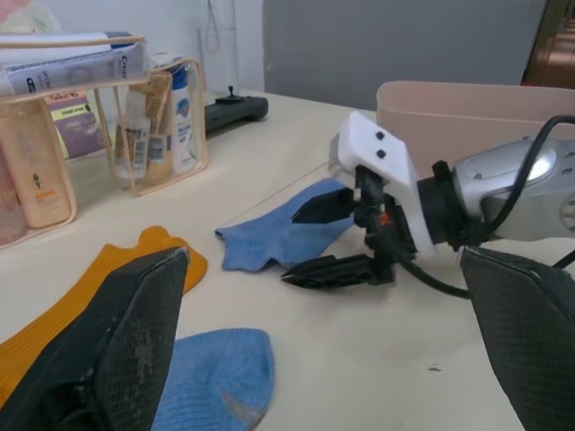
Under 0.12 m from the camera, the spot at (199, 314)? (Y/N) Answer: N
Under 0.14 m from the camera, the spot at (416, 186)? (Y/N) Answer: N
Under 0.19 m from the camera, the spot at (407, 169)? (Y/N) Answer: N
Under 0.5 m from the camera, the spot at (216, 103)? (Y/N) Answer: N
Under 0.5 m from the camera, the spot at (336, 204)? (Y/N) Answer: Y
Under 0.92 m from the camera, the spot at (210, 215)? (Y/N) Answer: Y
